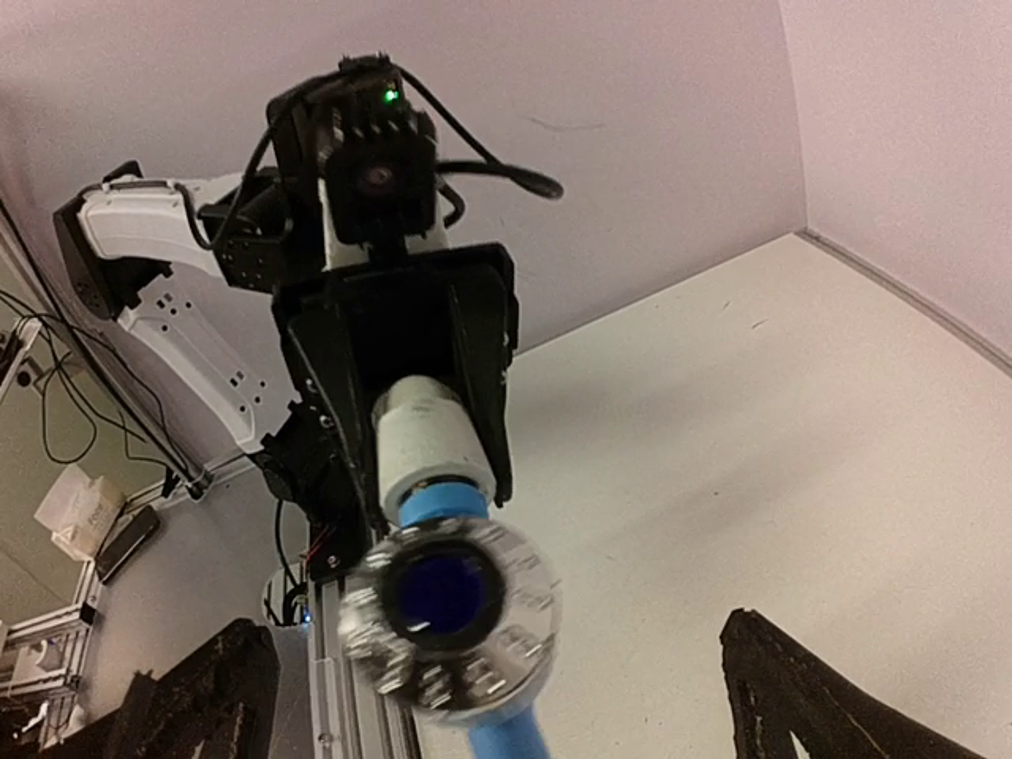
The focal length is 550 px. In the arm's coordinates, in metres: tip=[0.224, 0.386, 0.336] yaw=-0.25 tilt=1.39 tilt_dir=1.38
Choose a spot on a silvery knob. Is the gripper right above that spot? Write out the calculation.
Silvery knob: pixel (451, 617)
Where the gripper would land: (506, 653)
Gap right in the picture ≈ -0.004 m
Gap up in the picture ≈ 0.000 m
Picture right, in the arm's axes = (cos(yaw), sin(yaw)) = (cos(-0.25), sin(-0.25)) = (0.969, -0.247)
Picture up, in the arm's axes = (-sin(yaw), cos(yaw)) = (0.247, 0.969)
Move = gap right * picture right + gap up * picture up = -0.004 * (0.969, -0.247) + 0.000 * (0.247, 0.969) = (-0.004, 0.001) m
New position = tip + move = (0.224, 0.386) + (-0.004, 0.001) = (0.220, 0.387) m
Distance to move = sqrt((-0.004)^2 + 0.001^2) = 0.004 m
Lined up (within 0.02 m)? 0.004 < 0.02, so yes
